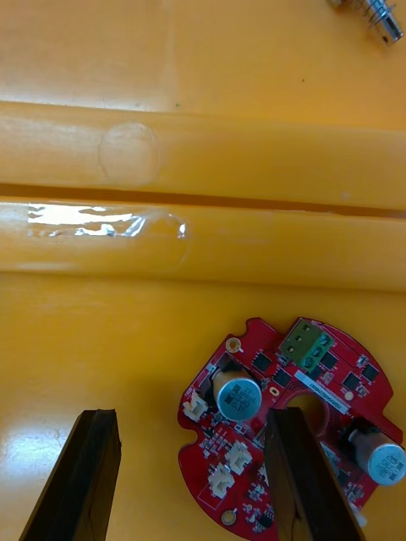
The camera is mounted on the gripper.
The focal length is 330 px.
### Give the depth of the surface at (279, 287) relative to the camera. Report lengths in centimetres.
About 13.3 centimetres

### Report the depth value at the surface at (167, 303). Report lengths in centimetres.
About 13.3 centimetres

### Which one's nearer, the surface at (182, 316) or the surface at (150, 205)?
The surface at (150, 205)

### Which sits further from the lens, the surface at (297, 145) or the surface at (277, 79)?
The surface at (277, 79)

### Depth estimate for the surface at (214, 186), please. Report lengths in centimetres.
About 6.4 centimetres

### What's the straight distance from the surface at (297, 145) over to the surface at (182, 316) (centimetres)?
About 8.7 centimetres

### What's the spatial distance between the surface at (279, 287) and the surface at (167, 303) (centimetres)?
About 4.5 centimetres

